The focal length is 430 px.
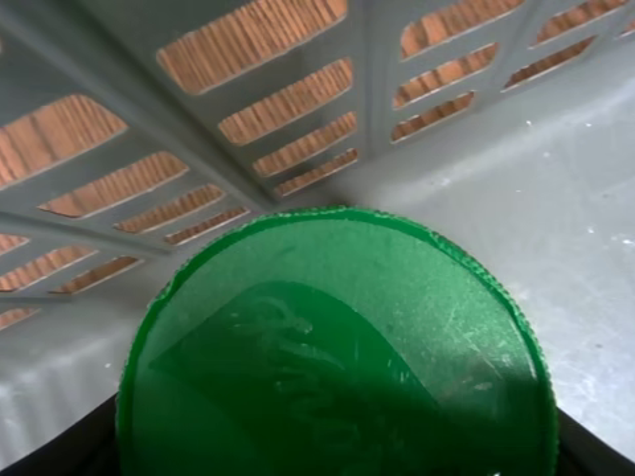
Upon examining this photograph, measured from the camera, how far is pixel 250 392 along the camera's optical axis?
0.06 meters

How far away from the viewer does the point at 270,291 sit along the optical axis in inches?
2.57

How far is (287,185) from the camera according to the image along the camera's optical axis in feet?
0.43

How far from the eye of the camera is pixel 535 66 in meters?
0.12

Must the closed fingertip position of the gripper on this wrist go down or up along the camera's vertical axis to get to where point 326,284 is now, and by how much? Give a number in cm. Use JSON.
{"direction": "up", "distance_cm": 2.7}

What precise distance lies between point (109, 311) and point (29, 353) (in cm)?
3.3

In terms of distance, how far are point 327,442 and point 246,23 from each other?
0.16m

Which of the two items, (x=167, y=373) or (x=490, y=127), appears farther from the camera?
(x=490, y=127)

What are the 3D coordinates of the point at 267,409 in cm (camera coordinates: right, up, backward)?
(-0.7, -2.5, -6.2)

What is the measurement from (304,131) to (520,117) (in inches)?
3.31

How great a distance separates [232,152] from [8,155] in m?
0.14

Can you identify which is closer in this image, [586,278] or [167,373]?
[167,373]

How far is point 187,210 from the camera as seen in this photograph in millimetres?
114

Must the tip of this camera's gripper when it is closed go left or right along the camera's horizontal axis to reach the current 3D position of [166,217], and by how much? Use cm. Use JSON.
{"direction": "left", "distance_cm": 4.1}

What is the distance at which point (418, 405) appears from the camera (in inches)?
2.39

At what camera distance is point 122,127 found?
67 millimetres

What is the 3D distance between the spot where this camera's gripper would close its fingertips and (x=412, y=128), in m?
0.08

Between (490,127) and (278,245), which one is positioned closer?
(278,245)

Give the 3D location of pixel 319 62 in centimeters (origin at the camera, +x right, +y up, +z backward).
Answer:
(0.0, 3.0, -7.3)

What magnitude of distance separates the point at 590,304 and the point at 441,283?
0.357 ft

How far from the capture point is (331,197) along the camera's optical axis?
0.470 ft

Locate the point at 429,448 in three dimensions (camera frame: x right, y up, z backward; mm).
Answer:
(16, -30, -60)

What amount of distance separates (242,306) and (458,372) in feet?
0.11

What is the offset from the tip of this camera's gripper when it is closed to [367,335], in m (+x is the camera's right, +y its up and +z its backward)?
(0.006, 0.020, 0.032)

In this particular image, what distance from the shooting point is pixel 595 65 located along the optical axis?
13.3 centimetres
